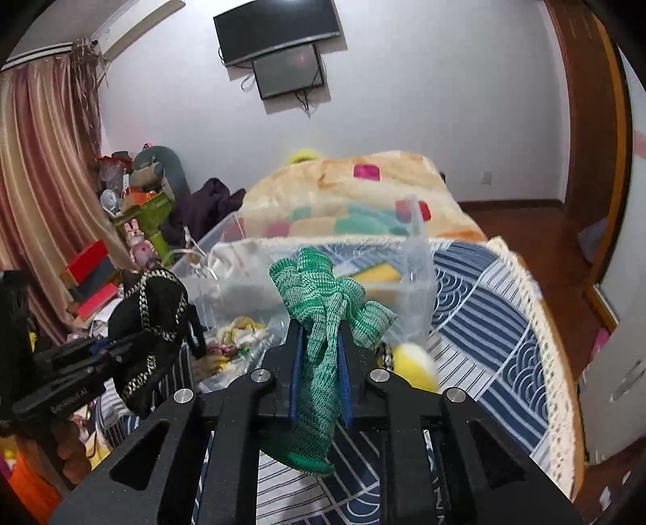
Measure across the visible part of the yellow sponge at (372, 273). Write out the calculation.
Physical span: about 4.1 cm
Endpoints: (354, 274), (399, 272)
Apparent span = sqrt((399 - 354)^2 + (274 - 272)^2) = 45 px
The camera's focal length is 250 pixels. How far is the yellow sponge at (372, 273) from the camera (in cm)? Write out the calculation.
Distance = focal length * physical span / apparent span = 250 * 4.1 / 45 = 22.8 cm
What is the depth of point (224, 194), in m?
0.86
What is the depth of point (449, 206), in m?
0.56
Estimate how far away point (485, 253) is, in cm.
25.5
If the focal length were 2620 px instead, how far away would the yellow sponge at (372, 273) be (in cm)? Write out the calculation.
Distance = focal length * physical span / apparent span = 2620 * 4.1 / 45 = 238.7 cm
